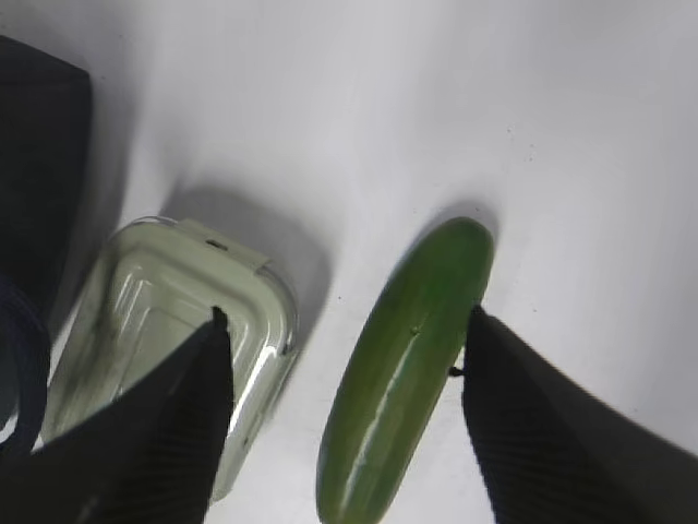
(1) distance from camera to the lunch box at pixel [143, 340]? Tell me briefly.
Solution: 0.259 m from the camera.
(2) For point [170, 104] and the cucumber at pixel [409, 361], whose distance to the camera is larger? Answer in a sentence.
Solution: Point [170, 104] lies farther out.
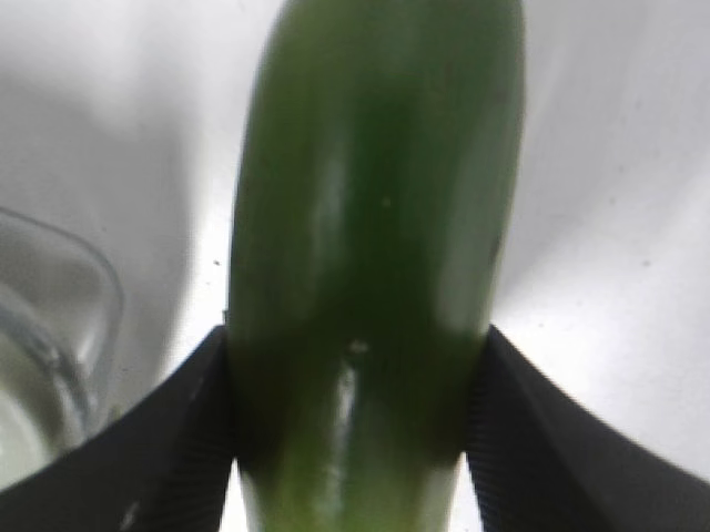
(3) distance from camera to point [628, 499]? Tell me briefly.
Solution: 0.061 m from the camera.
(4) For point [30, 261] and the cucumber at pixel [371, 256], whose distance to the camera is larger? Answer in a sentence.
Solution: Point [30, 261] lies farther out.
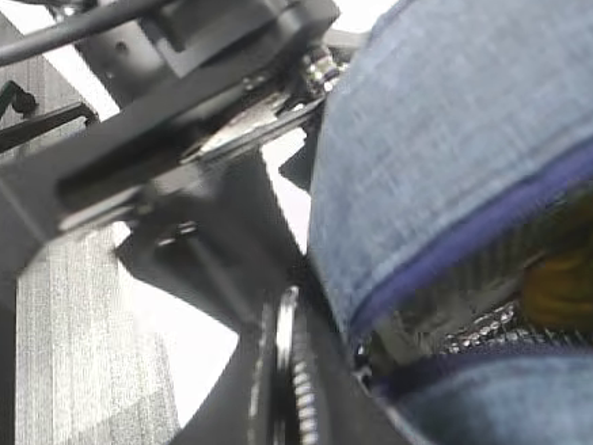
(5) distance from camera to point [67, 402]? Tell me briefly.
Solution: 1.403 m from the camera.
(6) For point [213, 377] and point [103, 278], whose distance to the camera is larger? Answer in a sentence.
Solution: Point [103, 278] lies farther out.
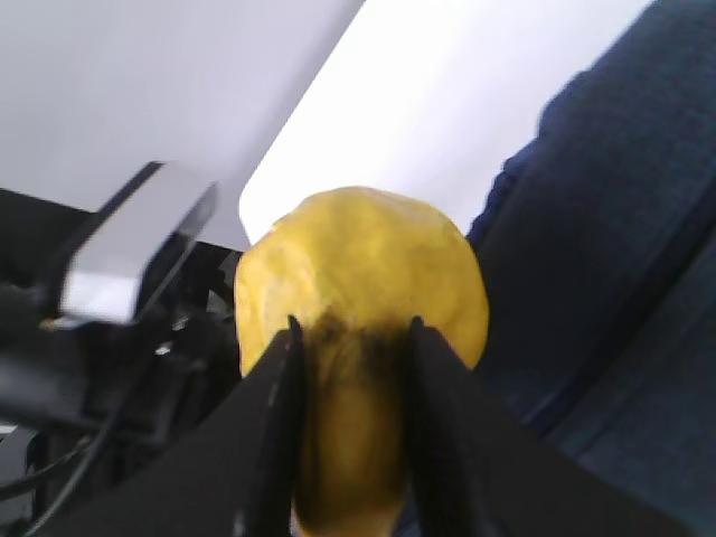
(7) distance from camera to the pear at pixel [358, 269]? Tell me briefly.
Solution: 0.116 m from the camera.
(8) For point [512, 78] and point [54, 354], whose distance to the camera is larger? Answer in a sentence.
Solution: Point [512, 78] lies farther out.
